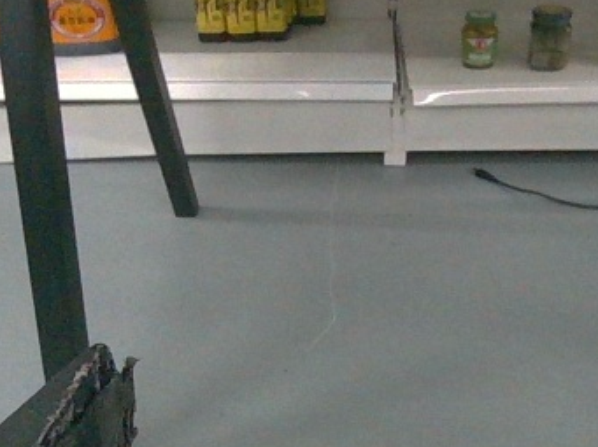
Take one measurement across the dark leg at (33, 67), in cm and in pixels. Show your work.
Actual size ≈ 4.0 cm
Opposite edges: (3, 71), (53, 65)
Size in the image = √((53 - 3)² + (71 - 65)²) = 50 px
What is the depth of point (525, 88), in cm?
122.6
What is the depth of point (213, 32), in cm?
142.3
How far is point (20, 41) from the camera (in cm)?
57.4
